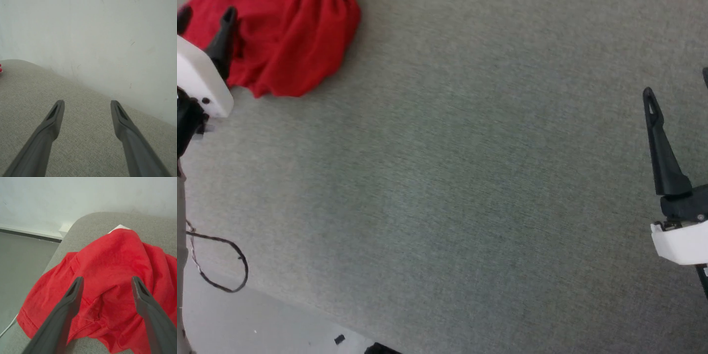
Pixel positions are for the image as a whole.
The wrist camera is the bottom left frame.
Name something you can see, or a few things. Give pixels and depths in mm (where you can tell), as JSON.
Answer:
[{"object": "garment", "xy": [113, 275], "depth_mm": 168}, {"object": "white cable", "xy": [5, 330]}]

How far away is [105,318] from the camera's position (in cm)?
16.2

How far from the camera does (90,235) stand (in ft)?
1.06

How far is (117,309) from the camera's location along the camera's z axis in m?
0.15

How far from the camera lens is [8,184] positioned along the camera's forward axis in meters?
0.58

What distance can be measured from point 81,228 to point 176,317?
314 mm

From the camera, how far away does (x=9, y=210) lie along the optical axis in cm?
78.8

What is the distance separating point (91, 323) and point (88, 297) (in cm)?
4.5

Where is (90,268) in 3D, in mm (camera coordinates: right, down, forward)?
(3, 4, 186)

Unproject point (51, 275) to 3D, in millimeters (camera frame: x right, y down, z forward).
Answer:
(-76, 21, 273)

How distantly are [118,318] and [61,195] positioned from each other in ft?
1.67

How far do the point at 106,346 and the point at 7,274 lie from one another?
2.856 feet

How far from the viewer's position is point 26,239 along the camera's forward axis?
1.00 m

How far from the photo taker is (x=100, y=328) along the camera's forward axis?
0.549 ft

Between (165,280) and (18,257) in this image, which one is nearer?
(165,280)

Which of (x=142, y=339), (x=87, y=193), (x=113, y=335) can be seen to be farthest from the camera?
(x=87, y=193)

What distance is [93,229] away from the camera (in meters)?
0.34
